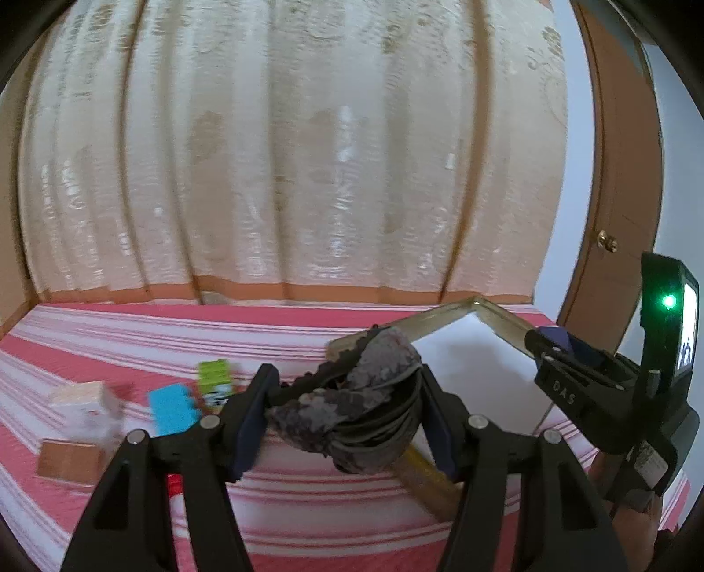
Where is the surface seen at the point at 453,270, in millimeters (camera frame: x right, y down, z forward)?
(189, -52, 435)

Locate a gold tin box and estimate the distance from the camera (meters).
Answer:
(497,315), 0.372 meters

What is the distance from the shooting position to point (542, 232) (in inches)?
16.27

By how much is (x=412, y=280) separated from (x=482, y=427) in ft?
1.271

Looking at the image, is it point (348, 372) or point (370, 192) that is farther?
point (370, 192)

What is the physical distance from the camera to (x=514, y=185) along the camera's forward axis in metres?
0.359

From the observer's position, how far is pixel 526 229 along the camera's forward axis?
408 mm

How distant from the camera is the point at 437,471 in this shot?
140mm

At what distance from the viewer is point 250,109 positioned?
26.4cm

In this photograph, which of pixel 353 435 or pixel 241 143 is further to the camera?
pixel 241 143

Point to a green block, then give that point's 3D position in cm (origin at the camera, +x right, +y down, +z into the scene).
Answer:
(214,379), at (-11.7, 7.1, 21.7)

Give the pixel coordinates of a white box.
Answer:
(86, 407)

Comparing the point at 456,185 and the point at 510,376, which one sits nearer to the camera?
the point at 510,376

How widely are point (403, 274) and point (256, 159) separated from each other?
0.287 meters

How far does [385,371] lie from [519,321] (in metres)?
0.346

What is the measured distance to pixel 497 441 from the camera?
0.203 feet

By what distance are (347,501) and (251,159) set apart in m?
0.382

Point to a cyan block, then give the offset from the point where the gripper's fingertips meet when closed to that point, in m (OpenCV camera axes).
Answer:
(172,407), offset (-0.147, 0.057, 0.053)

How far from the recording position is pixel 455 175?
346 millimetres

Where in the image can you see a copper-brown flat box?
(71, 460)

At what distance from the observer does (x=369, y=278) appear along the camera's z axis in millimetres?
428

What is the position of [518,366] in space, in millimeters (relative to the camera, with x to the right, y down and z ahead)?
(243, 92, 310)
